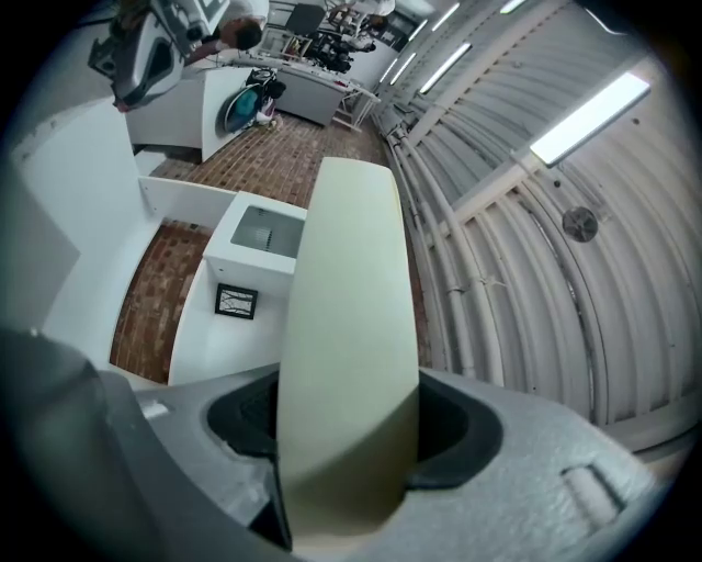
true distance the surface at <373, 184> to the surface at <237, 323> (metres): 0.704
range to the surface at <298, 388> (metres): 0.074
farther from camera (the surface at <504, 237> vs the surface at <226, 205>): surface at <504, 237>
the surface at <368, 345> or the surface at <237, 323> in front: surface at <368, 345>
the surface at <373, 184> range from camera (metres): 0.131
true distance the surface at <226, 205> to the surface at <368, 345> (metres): 0.816
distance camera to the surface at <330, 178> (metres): 0.128
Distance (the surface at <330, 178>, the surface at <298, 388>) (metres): 0.153
